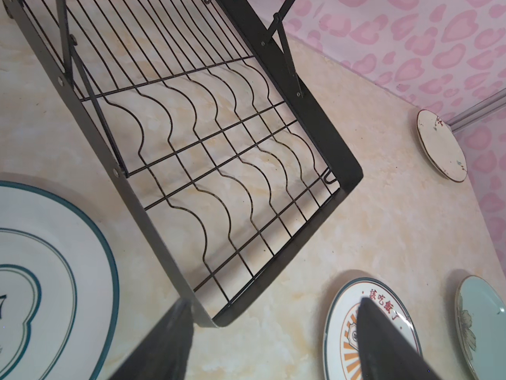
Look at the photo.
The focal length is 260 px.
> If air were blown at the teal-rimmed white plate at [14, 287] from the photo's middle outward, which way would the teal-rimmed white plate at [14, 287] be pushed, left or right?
left
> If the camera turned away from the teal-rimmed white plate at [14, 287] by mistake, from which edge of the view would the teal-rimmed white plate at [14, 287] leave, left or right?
left
